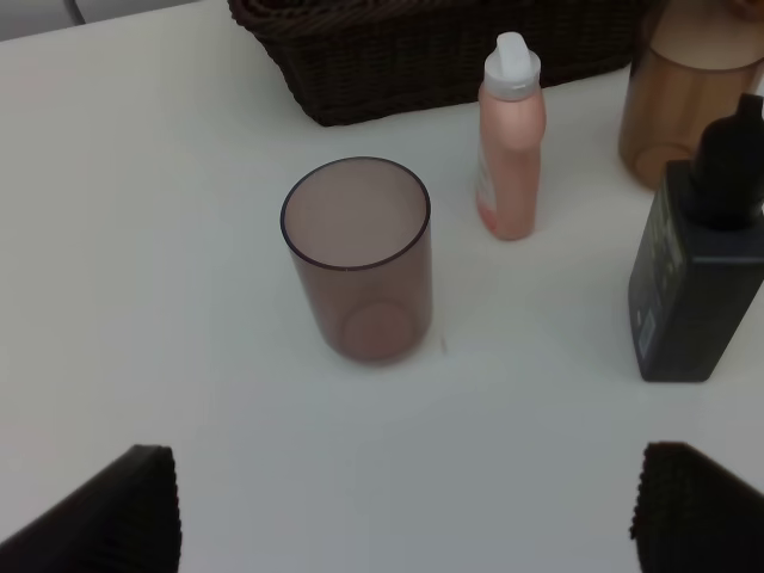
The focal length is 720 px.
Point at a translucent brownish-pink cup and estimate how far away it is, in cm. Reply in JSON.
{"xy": [356, 214], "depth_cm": 38.2}
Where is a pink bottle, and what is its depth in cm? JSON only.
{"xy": [513, 114], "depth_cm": 37.5}
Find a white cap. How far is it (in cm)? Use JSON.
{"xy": [513, 66], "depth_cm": 36.4}
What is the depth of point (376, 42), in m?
0.46
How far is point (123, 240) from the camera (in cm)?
47.1
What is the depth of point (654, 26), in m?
0.41
